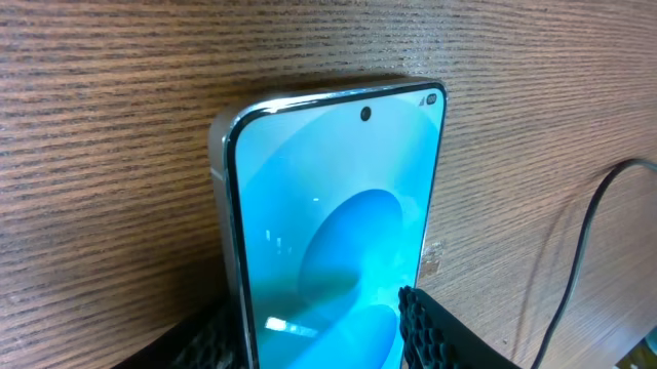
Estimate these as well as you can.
Q1. Distance of the phone at (324, 154) from the lens?
A1. 0.076 metres

